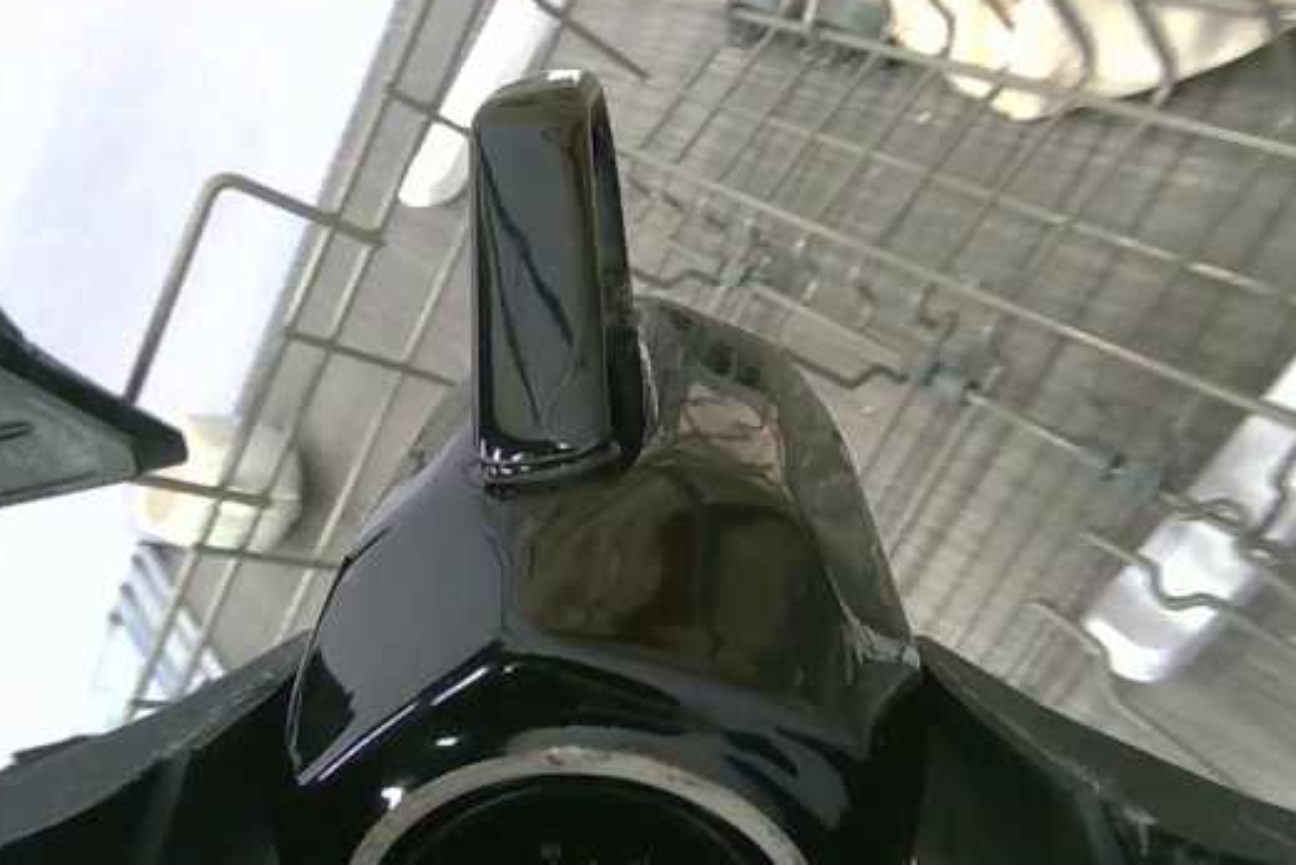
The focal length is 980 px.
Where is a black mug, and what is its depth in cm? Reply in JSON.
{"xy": [599, 823], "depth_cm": 8.6}
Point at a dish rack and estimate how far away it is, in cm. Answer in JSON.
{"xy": [1120, 350], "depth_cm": 33.5}
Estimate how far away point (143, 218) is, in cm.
72.7
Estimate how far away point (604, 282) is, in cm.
11.4
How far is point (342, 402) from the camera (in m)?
0.67
